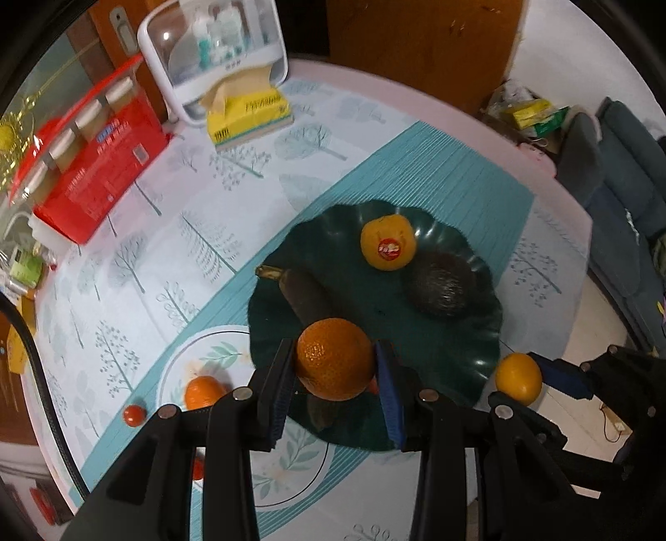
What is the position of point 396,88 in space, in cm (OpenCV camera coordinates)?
(13.2, -39.1, 39.6)

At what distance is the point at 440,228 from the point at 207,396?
0.274 m

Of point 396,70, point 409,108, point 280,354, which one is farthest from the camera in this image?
point 396,70

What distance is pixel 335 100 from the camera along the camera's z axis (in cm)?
38.2

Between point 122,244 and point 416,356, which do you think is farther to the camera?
point 122,244

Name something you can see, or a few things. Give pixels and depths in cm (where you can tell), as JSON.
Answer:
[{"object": "dark green scalloped plate", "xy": [457, 358], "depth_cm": 20.8}, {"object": "white leaf-patterned plate", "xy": [183, 358], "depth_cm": 23.5}, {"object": "yellow-orange citrus", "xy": [518, 378], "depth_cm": 10.4}, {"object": "red box", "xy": [103, 166]}, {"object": "avocado", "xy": [441, 285], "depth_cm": 18.9}, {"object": "small tomato", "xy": [133, 414], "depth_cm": 19.2}]

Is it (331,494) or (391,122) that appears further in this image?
(391,122)

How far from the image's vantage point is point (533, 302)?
23.1cm

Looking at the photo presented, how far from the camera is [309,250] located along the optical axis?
0.250 metres

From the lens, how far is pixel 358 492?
0.179 meters

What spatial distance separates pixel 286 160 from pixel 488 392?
1.237 feet

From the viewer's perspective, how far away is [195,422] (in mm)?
64

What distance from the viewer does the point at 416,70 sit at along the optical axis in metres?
1.223

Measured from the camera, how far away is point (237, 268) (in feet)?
0.882

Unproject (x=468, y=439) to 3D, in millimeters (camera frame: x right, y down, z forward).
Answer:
(42, 49, 60)

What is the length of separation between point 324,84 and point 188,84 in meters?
0.271

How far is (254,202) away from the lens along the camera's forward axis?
30.1 centimetres

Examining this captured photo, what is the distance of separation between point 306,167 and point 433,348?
0.267m
